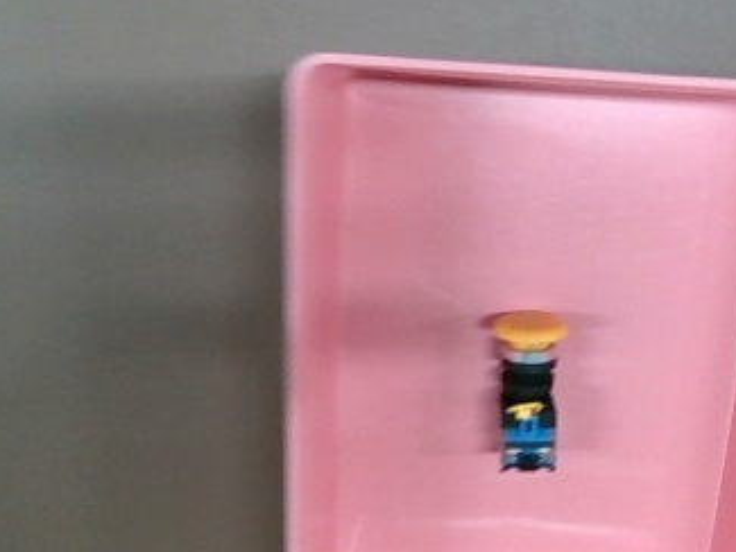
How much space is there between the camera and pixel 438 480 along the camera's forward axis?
0.49 m

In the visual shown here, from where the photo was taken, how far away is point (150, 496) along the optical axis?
51.4cm

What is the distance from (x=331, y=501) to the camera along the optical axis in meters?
0.49

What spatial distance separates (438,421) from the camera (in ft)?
1.59

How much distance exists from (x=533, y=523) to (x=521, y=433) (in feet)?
0.27

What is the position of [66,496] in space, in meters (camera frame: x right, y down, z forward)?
(-0.171, 0.127, 0.518)

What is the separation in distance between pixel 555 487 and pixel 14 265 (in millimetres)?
318

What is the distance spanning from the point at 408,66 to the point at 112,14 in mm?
177

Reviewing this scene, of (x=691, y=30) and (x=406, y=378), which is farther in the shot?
(x=406, y=378)

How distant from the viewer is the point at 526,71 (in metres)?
0.34

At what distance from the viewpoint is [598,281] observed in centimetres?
45.4

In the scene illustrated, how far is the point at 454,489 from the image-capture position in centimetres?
49.5

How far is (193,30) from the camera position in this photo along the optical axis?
1.451ft

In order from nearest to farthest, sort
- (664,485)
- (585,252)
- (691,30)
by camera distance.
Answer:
(691,30) → (585,252) → (664,485)

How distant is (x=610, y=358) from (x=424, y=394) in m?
0.10

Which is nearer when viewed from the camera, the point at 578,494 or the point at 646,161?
the point at 646,161

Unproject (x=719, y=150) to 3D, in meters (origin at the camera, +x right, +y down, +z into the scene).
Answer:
(0.178, -0.064, 0.430)

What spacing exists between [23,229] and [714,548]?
0.42 meters

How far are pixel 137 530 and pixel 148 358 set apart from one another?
4.26 inches

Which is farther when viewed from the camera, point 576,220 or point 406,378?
point 406,378

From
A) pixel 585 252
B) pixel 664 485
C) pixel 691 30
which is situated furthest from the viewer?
pixel 664 485

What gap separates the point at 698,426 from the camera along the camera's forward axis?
1.543 feet

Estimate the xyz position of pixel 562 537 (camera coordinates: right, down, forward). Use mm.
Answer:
(114, 153, 496)
